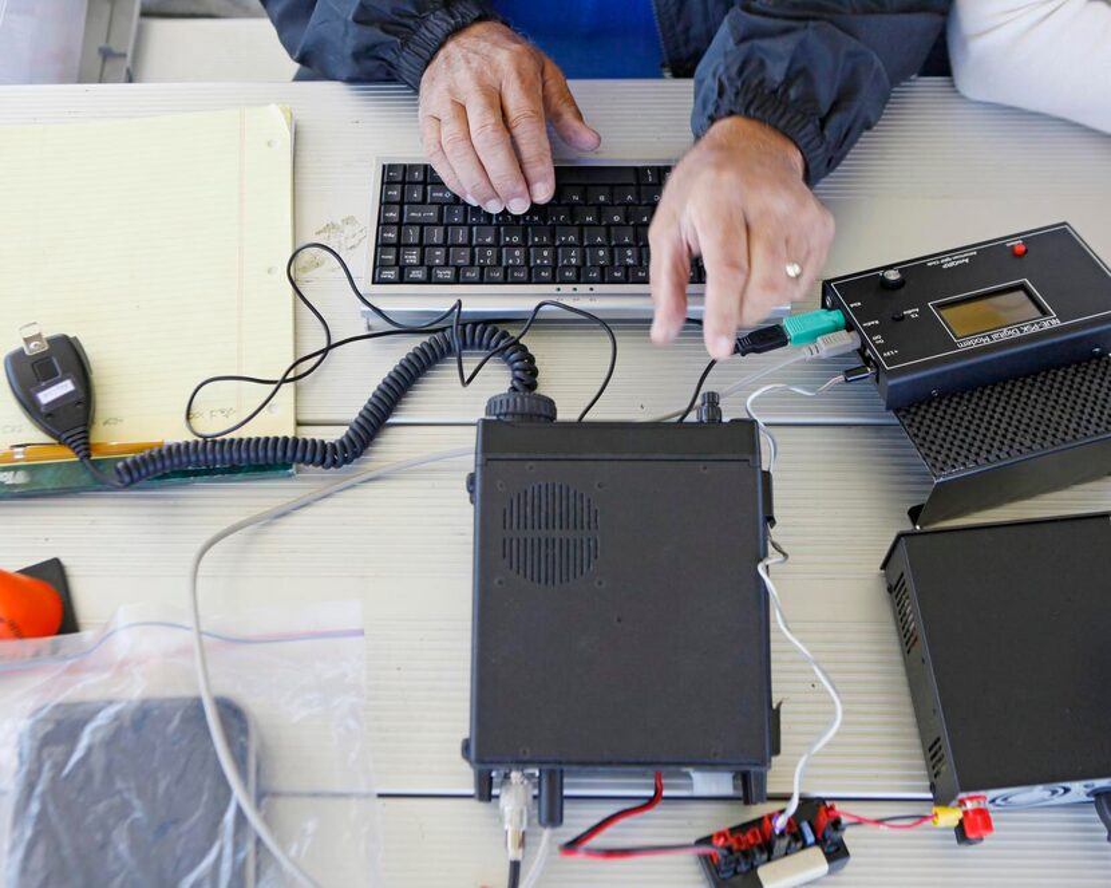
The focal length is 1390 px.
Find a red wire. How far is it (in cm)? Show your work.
Pixel: (628, 852)
Opposite edges: (560, 848), (715, 848)
Span in pixels = 715 - 560 = 155 px
Real span ≈ 10.0 cm
Distance from the camera = focal length * real span / span in pixels = 1390 * 10.0 / 155 = 89.7 cm
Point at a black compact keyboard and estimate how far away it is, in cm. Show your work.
Pixel: (522, 241)
Opposite edges: (375, 239), (699, 263)
Span in pixels = sqrt((699 - 375)^2 + (263 - 239)^2) = 325 px
Real span ≈ 25.3 cm
Distance from the camera = focal length * real span / span in pixels = 1390 * 25.3 / 325 = 108.2 cm
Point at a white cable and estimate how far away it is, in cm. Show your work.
Pixel: (821, 677)
Opposite edges: (773, 543), (786, 824)
Span in pixels = sqrt((786 - 773)^2 + (824 - 543)^2) = 281 px
Real span ≈ 18.0 cm
Distance from the camera = focal length * real span / span in pixels = 1390 * 18.0 / 281 = 89.0 cm
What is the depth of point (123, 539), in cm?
101.1
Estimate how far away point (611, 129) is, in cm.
118.7
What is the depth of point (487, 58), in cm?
113.8
